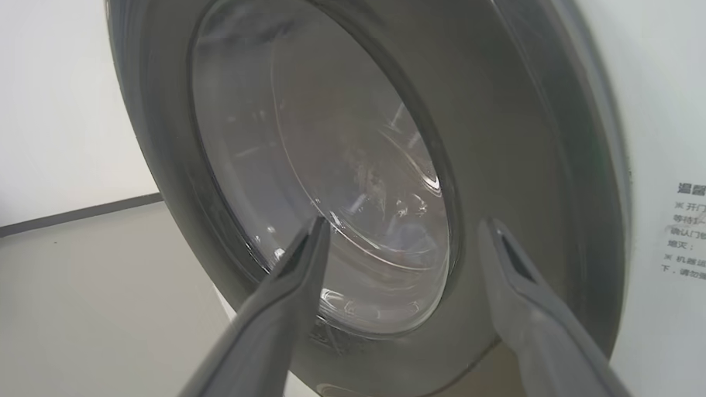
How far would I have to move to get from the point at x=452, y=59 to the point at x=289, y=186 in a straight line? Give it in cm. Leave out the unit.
28
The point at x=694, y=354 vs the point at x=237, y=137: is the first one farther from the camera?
No
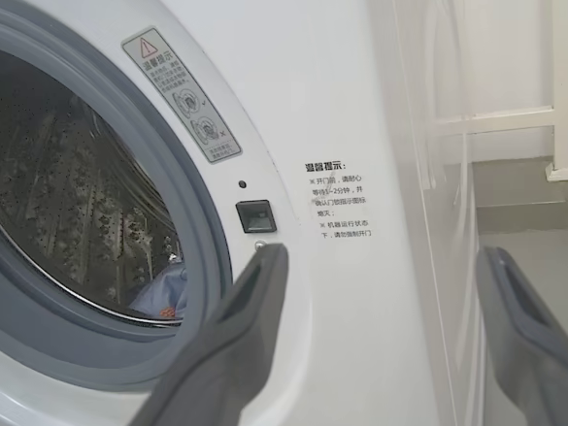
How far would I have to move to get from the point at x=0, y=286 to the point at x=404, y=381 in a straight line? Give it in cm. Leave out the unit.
39
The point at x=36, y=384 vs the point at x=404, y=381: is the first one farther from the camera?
Yes
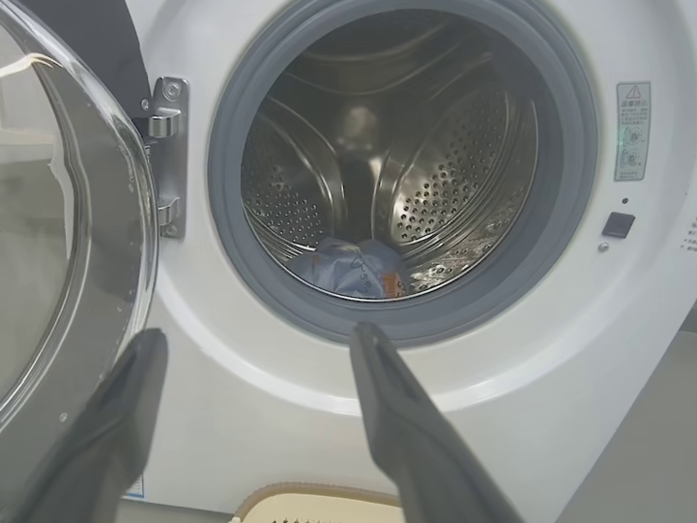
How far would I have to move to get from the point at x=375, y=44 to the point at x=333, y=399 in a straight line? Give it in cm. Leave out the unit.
46
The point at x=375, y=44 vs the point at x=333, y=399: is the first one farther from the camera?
Yes
